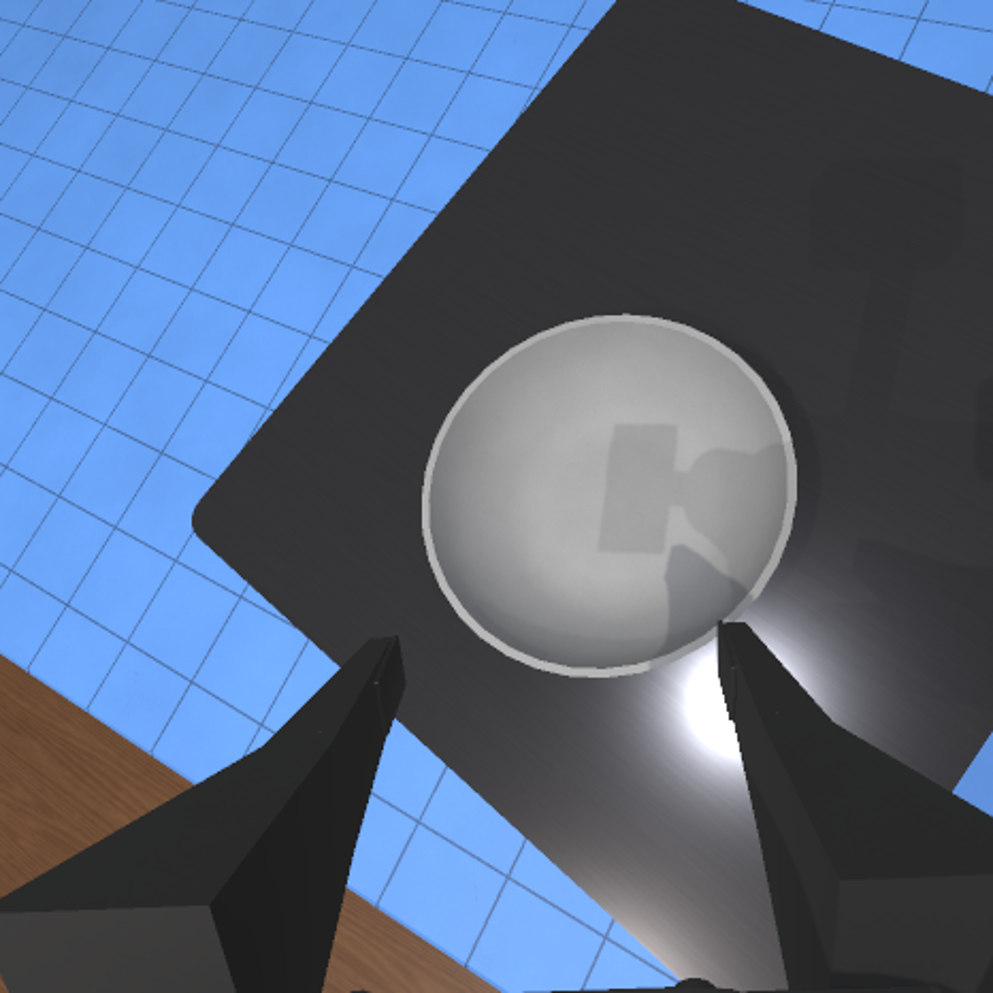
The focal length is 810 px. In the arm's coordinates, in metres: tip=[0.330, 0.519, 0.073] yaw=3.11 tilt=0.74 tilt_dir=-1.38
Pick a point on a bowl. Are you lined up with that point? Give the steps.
Bowl: pixel (608, 495)
Where the gripper would land, going straight down: (664, 710)
Gap right in the image ≈ -0.017 m
Gap up in the image ≈ 0.086 m
Image right, in the arm's axes = (cos(yaw), sin(yaw)) = (cos(3.11), sin(3.11)) = (-1.000, 0.032)
Image up, in the arm's axes = (-sin(yaw), cos(yaw)) = (-0.032, -1.000)
Move = gap right * image right + gap up * image up = -0.017 * (-1.000, 0.032) + 0.086 * (-0.032, -1.000) = (0.014, -0.087) m
Target = tip + move = (0.330, 0.519) + (0.014, -0.087) = (0.344, 0.432) m
Length of the move = sqrt(0.014^2 + (-0.087)^2) = 0.088 m
Lined up (within 0.02 m)? 0.088 >= 0.02, so no
